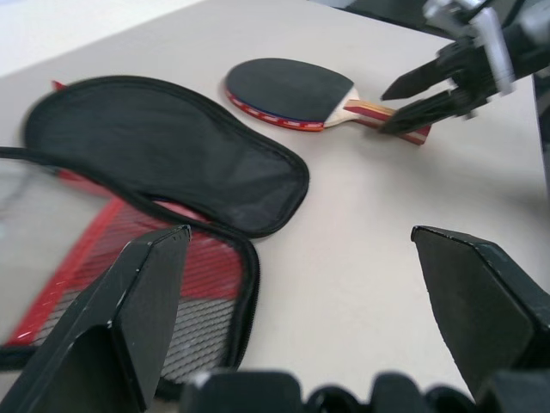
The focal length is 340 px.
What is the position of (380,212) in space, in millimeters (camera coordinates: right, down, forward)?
(91, 4, 292)

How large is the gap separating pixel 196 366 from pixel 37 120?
0.261 m

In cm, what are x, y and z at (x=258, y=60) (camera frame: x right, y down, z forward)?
(-2.2, -19.6, 44.8)

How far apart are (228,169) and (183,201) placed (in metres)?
0.059

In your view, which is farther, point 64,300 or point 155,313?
point 64,300

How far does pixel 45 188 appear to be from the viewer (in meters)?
0.262

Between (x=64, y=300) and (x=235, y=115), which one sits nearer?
(x=64, y=300)

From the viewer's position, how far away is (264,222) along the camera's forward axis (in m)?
0.262

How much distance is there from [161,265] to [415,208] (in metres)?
0.268

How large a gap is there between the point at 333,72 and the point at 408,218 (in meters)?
0.246

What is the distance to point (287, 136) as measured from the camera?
351mm

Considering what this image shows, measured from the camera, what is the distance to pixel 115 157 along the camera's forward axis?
11.14 inches

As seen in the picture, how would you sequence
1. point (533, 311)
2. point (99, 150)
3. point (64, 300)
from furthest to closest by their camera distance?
point (99, 150)
point (64, 300)
point (533, 311)

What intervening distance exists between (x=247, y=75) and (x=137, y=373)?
1.321 feet

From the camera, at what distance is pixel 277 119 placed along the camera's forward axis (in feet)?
1.181

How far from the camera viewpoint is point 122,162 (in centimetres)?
28.2

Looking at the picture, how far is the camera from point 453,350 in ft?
0.264

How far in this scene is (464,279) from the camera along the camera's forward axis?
0.078 m

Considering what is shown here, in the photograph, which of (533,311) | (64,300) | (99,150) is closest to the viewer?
(533,311)

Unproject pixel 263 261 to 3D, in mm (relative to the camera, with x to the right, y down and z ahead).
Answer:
(-8, 38, 245)

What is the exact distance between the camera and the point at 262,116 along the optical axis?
0.363m

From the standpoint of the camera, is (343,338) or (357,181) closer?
(343,338)

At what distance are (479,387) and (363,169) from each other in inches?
10.73
